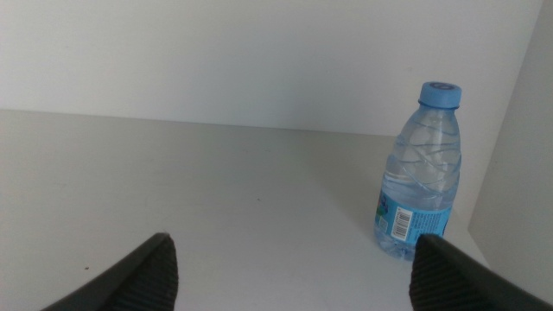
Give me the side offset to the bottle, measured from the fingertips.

0.118 m to the right

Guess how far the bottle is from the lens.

0.335 m

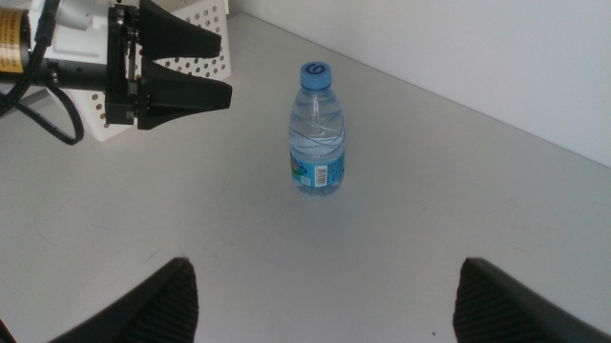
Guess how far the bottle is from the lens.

0.445 m

